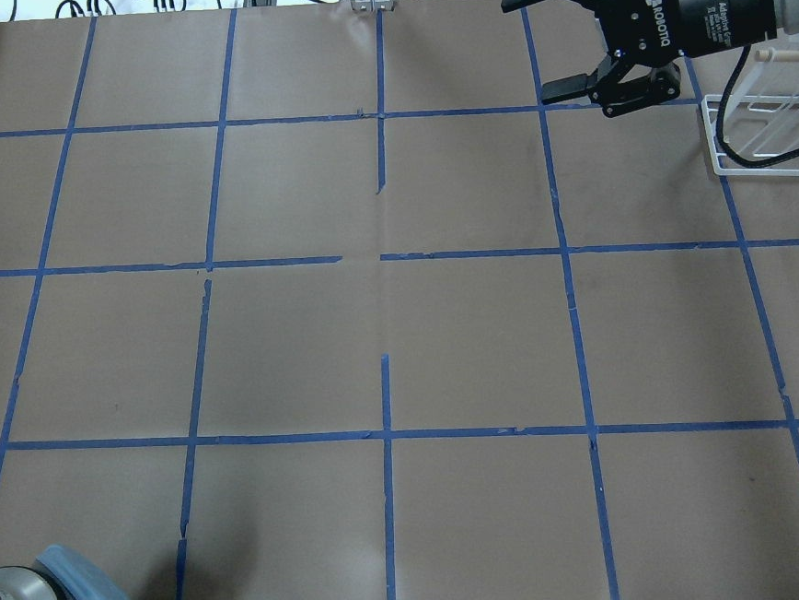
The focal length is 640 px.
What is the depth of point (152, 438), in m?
0.800
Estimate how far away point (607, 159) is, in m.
0.927
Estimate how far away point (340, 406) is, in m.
0.802
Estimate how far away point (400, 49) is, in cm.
103.5
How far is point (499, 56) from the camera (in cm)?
101.5
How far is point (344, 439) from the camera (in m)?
0.786
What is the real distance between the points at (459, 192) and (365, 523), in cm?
45.9
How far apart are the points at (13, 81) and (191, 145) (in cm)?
33.9
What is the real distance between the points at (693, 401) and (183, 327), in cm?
65.3
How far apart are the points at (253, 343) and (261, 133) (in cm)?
33.6
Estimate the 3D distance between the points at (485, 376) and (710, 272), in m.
0.333
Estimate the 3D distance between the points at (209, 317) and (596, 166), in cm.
58.6
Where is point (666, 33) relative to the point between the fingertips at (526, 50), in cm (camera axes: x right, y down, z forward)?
8.7, 0.7, -5.6
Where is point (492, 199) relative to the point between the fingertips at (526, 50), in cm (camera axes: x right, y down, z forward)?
4.9, 7.8, 39.3
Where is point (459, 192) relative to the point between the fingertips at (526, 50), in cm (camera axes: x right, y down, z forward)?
0.3, 6.7, 40.0
